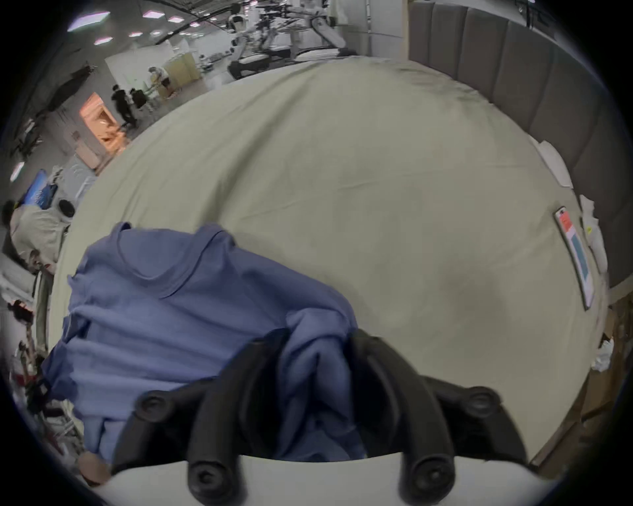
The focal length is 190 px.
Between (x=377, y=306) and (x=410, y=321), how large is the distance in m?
0.023

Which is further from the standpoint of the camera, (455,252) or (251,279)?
(251,279)

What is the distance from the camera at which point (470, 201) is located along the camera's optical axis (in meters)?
0.124

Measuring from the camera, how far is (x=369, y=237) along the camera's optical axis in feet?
0.402

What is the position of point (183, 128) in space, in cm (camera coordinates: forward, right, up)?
(25.3, -26.0, 24.4)

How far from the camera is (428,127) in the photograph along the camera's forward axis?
16.7 centimetres

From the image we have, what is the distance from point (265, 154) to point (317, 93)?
166 millimetres

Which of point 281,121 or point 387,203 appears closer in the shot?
point 387,203

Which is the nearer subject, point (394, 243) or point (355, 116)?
point (394, 243)

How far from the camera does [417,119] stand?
175mm

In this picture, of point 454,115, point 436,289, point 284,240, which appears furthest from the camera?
point 454,115

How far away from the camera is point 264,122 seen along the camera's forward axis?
197mm

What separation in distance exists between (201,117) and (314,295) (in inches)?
15.35

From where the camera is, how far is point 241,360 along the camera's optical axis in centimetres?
10.2

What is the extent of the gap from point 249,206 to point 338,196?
2.83 inches

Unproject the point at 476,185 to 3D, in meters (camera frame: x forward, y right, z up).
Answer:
(0.129, 0.153, 0.064)

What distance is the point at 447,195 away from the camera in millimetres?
128

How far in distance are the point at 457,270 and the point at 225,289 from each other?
0.652ft

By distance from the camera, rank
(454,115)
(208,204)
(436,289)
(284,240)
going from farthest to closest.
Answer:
(454,115) → (208,204) → (284,240) → (436,289)

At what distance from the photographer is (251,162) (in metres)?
0.166

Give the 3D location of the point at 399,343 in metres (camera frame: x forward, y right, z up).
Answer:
(0.095, 0.049, -0.053)

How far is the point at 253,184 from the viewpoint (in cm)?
15.4

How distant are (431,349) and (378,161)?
0.498 feet
